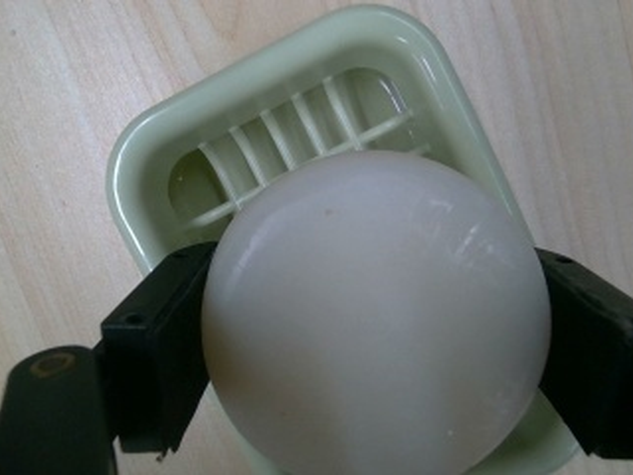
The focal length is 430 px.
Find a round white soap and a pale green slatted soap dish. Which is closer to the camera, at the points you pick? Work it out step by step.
Round white soap: pixel (376, 301), depth ≈ 7.1 cm
Pale green slatted soap dish: pixel (349, 88), depth ≈ 11.6 cm
Depths: 7.1 < 11.6
Closer: round white soap
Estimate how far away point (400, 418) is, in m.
0.074
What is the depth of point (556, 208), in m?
0.132
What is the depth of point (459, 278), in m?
0.072
